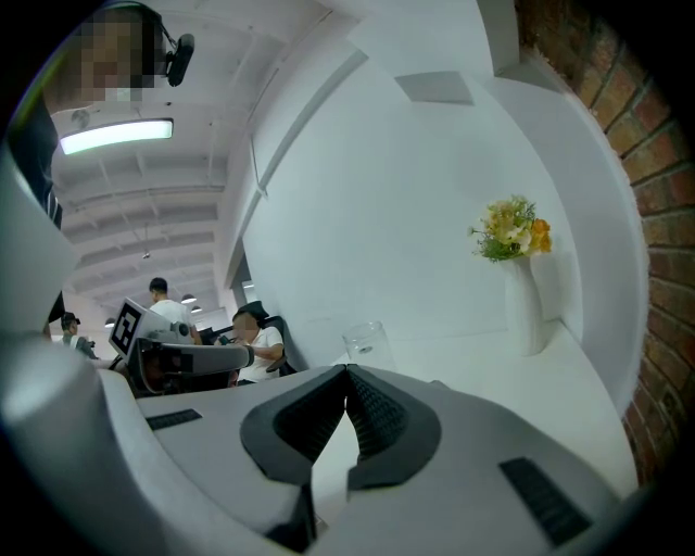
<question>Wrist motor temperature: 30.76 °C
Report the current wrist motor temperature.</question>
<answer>The wrist motor temperature is 30.76 °C.</answer>
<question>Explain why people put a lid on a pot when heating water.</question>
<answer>A lid traps heat and steam, so the water comes to a boil faster.</answer>
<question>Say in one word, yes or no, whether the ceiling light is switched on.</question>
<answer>Yes</answer>
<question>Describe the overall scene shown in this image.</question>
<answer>A gripper with dark, ridged jaws points toward a white surface that holds a clear glass and a white vase of flowers. A brick surface runs along the right side, and several people are in a bright room on the left. A lit ceiling light is visible at the upper left.</answer>
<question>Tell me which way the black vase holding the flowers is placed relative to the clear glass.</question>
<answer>The vase is white, not black, and it is to the right of the clear glass.</answer>
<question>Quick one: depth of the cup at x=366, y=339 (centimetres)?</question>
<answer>The distance from the camera to the cup at x=366, y=339 comes out to 24.4 cm.</answer>
